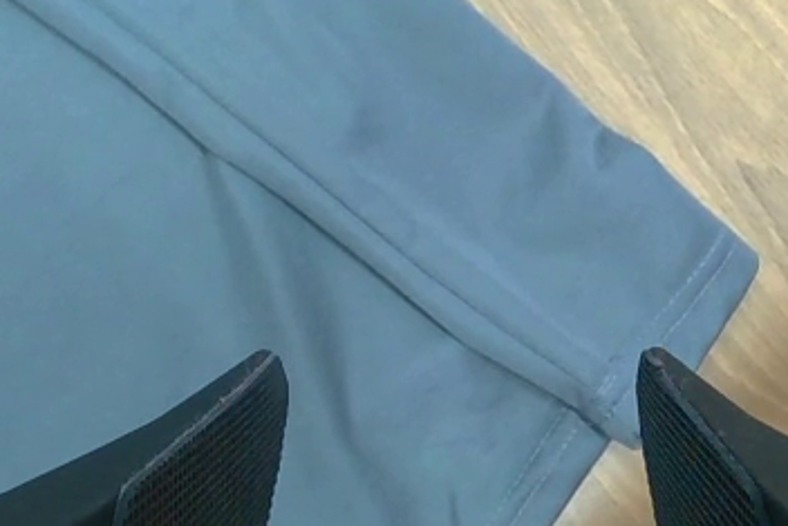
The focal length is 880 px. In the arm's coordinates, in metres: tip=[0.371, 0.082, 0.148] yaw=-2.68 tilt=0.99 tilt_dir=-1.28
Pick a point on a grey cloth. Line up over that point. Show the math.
Grey cloth: at (130, 117)
Going straight down, the gripper lands at: (367, 359)
Gap right in the image ~ -0.072 m
Gap up in the image ~ 0.073 m
Image right, in the arm's axes = (cos(yaw), sin(yaw)) = (cos(-2.68), sin(-2.68)) = (-0.895, -0.445)
Image up, in the arm's axes = (-sin(yaw), cos(yaw)) = (0.445, -0.895)
Move = gap right * image right + gap up * image up = -0.072 * (-0.895, -0.445) + 0.073 * (0.445, -0.895) = (0.097, -0.033) m
New position = tip + move = (0.371, 0.082) + (0.097, -0.033) = (0.468, 0.049) m
Length of the move = sqrt(0.097**2 + (-0.033)**2) = 0.102 m
Lined up to begin with (within 0.02 m)? 0.102 >= 0.02, so no
